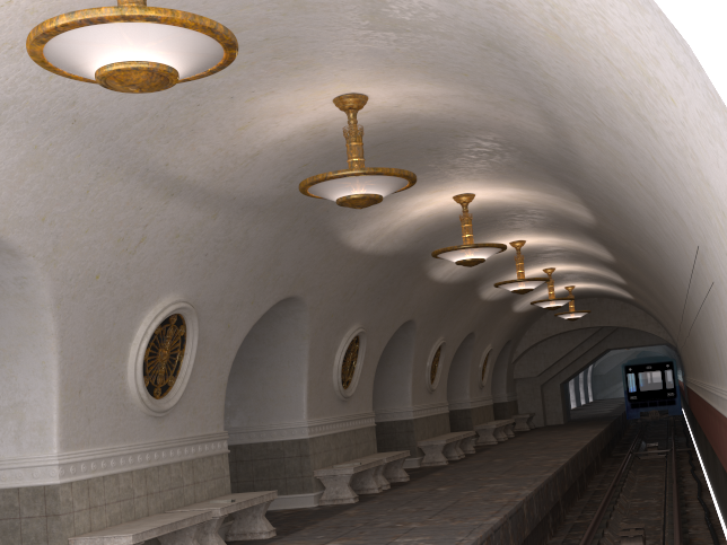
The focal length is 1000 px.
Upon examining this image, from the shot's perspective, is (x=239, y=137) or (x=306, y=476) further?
(x=306, y=476)

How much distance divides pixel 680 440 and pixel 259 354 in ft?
79.3

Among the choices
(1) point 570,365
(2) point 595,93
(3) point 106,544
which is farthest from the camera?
(1) point 570,365

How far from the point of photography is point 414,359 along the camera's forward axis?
2007 centimetres

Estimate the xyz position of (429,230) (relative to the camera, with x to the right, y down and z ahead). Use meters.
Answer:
(0.99, -0.62, 14.95)

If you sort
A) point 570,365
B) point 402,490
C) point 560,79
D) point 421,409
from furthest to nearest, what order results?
point 570,365 > point 421,409 > point 402,490 > point 560,79

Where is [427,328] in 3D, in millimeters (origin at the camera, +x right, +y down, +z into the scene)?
(1291, 1141, 20161)

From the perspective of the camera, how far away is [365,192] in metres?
8.37

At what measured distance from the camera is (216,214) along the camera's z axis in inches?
390

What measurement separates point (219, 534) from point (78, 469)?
2824 mm

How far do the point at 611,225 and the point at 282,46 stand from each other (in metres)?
6.44

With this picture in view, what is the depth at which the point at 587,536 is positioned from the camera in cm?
1407

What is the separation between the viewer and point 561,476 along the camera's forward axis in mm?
16675

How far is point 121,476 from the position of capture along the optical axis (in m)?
9.54

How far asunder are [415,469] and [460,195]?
7.80 meters

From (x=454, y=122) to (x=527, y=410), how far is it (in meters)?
25.1

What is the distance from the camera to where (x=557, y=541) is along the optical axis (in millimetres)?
15233

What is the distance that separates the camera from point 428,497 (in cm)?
1391

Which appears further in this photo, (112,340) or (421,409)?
(421,409)

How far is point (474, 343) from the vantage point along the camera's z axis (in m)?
25.3

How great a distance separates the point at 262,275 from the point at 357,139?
11.8 feet

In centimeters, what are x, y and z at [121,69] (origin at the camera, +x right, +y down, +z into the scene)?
(-115, -96, 492)

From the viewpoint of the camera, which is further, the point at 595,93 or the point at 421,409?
the point at 421,409
